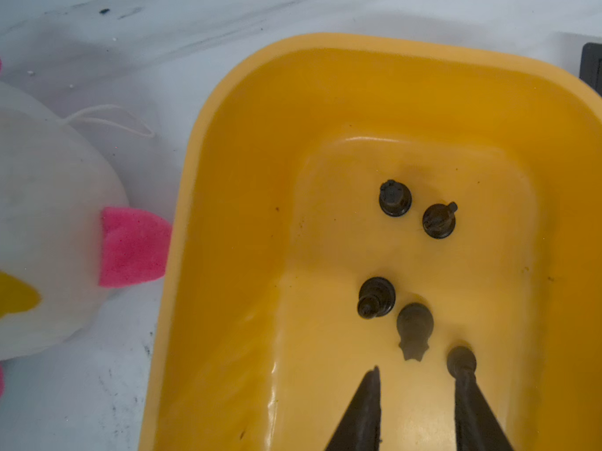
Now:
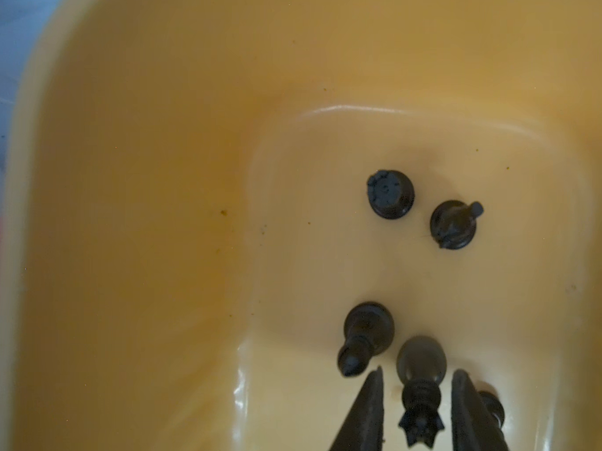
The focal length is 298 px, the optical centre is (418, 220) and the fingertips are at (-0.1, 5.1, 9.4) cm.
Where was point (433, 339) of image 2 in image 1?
[424, 304]
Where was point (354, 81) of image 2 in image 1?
[372, 122]
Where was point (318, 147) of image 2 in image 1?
[344, 164]
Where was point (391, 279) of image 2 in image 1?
[393, 260]
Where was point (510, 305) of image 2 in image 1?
[480, 280]
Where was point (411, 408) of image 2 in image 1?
[406, 335]
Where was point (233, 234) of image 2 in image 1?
[282, 225]
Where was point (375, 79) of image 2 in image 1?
[386, 119]
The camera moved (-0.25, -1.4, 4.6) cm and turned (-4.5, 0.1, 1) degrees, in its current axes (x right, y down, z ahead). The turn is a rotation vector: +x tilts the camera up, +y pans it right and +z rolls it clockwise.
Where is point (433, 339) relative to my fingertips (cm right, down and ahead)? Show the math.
Match in image 1: (424, 304)
Lens distortion: small
With the camera's turn undone = (424, 304) rotated by (4.5, -0.1, -1) degrees = (425, 279)
Shift in y = 279 - 339 = -60 px
Pixels from centre = 279 - 220 = 59 px
Depth = (focal length · move down - pixels from centre · move ahead) / shift = (298 · (-1.4) - 59 · 4.6) / (-60) = (-417.2 - 271.4) / (-60) = -688.6 / (-60) = 11.5 cm
Right of the camera ≈ 0.6 cm
Down from the camera ≈ 4.3 cm
Offset = (right, down, depth) - fingertips = (0.6, 4.3, 11.5) - (-0.1, 5.1, 9.4) = (0.7, -0.8, 2.1) cm
Would the fingertips close on that exact spot? no
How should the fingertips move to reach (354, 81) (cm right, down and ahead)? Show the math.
Match in image 1: (372, 122)
Lens distortion: small
With the camera's turn undone = (372, 122) rotated by (4.5, -0.1, -1) degrees = (368, 96)
Shift in y = 96 - 81 = 15 px
Pixels from centre = 96 - 220 = -124 px
Depth = (focal length · move down - pixels from centre · move ahead) / shift = (298 · (-1.4) - (-124) · 4.6) / 15 = (-417.2 - (-570.4)) / 15 = 153.2 / 15 = 10.2 cm
Right of the camera ≈ -2.2 cm
Down from the camera ≈ -4.4 cm
Offset = (right, down, depth) - fingertips = (-2.2, -4.4, 10.2) - (-0.1, 5.1, 9.4) = (-2.1, -9.5, 0.8) cm
Would the fingertips close on that exact spot? no
